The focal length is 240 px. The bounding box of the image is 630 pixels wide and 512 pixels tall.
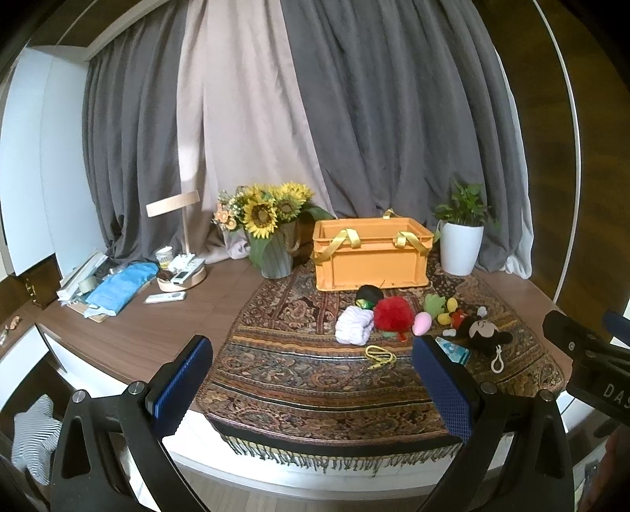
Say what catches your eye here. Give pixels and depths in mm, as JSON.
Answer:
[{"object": "red pompom", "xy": [393, 312], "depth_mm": 420}, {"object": "lamp", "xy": [182, 283], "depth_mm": 648}, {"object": "mouse doll", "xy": [482, 333], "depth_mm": 338}, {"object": "crate", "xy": [370, 256], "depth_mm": 567}]

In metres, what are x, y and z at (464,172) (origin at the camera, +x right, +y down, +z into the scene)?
(0.467, -0.292, 0.594)

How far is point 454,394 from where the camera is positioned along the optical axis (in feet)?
0.218

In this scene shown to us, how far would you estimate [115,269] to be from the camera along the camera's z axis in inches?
32.57

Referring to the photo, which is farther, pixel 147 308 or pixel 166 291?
pixel 166 291

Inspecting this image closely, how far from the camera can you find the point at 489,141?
0.486 metres

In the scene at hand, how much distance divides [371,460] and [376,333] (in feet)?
0.820

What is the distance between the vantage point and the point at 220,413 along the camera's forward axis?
0.303 m

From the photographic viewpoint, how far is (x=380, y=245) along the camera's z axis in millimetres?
549

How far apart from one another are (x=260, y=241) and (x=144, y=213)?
58.6 cm

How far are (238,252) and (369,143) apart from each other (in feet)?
1.975

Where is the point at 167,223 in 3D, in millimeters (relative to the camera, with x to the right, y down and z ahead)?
(-596, -181, 862)

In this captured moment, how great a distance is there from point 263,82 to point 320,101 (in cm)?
19.7

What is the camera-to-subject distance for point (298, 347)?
435mm

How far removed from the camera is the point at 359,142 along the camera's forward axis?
0.673 m

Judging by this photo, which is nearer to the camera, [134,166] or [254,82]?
[254,82]

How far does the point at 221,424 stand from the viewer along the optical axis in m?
0.299
